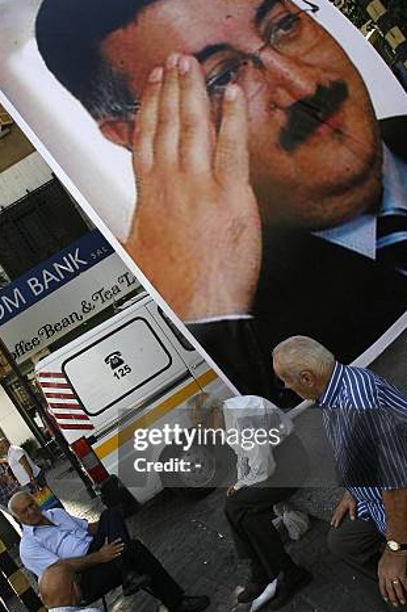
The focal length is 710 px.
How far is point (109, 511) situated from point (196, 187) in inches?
129

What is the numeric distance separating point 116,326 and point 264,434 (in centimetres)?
307

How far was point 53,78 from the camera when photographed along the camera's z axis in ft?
23.3

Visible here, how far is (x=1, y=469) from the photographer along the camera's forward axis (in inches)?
488

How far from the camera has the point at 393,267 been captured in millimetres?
7766

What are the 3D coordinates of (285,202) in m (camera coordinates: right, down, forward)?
(0.85, -1.07, 7.37)

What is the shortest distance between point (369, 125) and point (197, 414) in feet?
12.1

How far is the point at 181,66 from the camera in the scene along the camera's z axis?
728cm

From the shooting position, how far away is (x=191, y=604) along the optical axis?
5.26 metres

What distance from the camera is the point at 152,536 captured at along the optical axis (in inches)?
284

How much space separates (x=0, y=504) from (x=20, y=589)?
6.63m

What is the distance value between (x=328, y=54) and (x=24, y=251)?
12.9 meters

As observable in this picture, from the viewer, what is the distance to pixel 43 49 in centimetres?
714

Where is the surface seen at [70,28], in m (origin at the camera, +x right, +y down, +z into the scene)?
(-1.37, -2.85, 7.26)

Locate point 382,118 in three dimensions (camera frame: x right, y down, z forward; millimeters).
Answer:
(2002, -2092, 8006)

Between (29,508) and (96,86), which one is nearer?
(29,508)

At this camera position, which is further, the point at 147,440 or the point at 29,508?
the point at 147,440

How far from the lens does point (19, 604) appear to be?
24.8 ft

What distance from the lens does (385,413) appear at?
300 centimetres

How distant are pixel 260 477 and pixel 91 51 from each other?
185 inches
